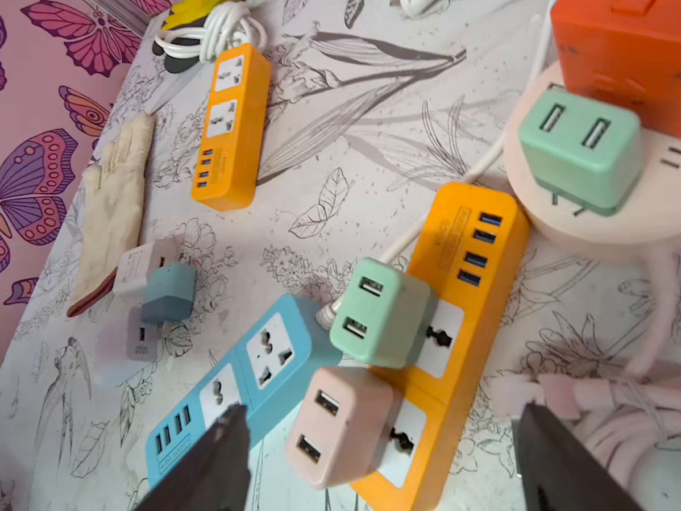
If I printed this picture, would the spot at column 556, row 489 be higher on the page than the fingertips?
No.

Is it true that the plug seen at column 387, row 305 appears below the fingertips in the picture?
No.

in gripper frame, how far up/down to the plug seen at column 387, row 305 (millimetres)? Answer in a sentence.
It's 20 mm down in the gripper's frame.

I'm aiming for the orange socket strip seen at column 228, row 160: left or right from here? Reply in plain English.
Left for the orange socket strip seen at column 228, row 160.

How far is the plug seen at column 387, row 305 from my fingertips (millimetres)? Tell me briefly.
Around 73 mm, I'd say.

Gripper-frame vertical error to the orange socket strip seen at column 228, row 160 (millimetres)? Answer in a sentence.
It's 29 mm down in the gripper's frame.

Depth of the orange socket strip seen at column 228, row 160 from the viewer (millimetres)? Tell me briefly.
About 353 mm from the camera.

